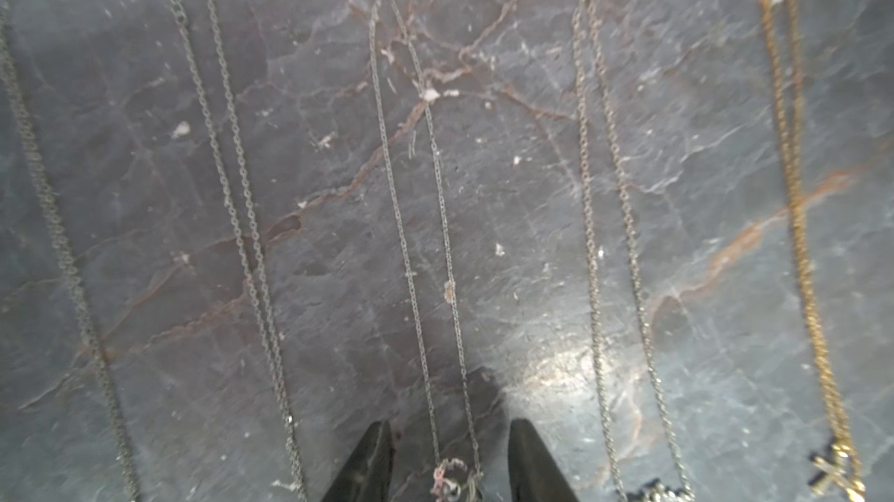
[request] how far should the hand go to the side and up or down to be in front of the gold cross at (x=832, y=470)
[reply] 5 in right and 1 in down
